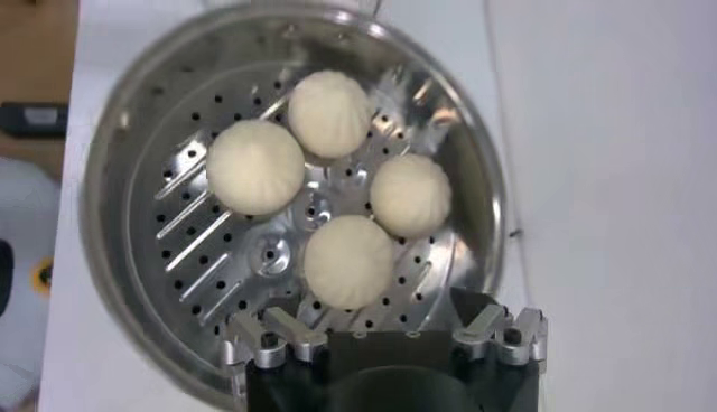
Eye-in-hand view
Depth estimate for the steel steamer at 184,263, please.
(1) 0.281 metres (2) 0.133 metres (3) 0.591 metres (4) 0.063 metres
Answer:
(1)
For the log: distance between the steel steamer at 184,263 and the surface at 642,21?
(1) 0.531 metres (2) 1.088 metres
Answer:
(1)
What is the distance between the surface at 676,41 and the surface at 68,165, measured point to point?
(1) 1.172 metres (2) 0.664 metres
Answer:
(2)
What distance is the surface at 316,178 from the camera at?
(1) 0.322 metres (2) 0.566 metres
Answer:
(1)
